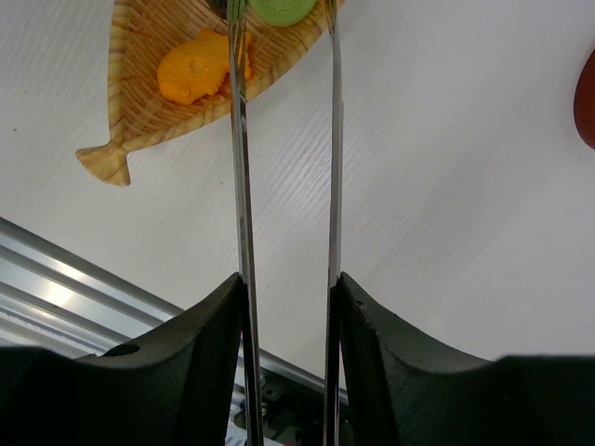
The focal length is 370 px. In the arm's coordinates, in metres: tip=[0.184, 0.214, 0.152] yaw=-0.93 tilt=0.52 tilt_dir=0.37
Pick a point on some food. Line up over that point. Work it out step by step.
Food: pixel (192, 72)
Going straight down, the gripper lands at: (262, 185)
Offset right in the picture ≈ -0.042 m
Offset up in the picture ≈ 0.079 m
Picture right, in the arm's axes = (cos(yaw), sin(yaw)) = (cos(-0.93), sin(-0.93)) = (0.598, -0.802)
Picture up, in the arm's axes = (-sin(yaw), cos(yaw)) = (0.802, 0.598)
Move = offset right × picture right + offset up × picture up = -0.042 × (0.598, -0.802) + 0.079 × (0.802, 0.598) = (0.038, 0.081) m
New position = tip + move = (0.184, 0.214) + (0.038, 0.081) = (0.222, 0.295) m
Distance to move = √(0.038² + 0.081²) = 0.089 m
Lined up already (within 0.02 m)? 0.089 ≥ 0.02, so no
